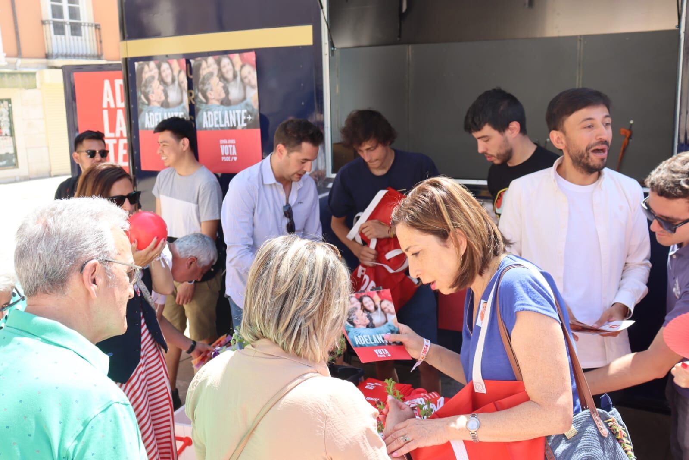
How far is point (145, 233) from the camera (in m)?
2.746
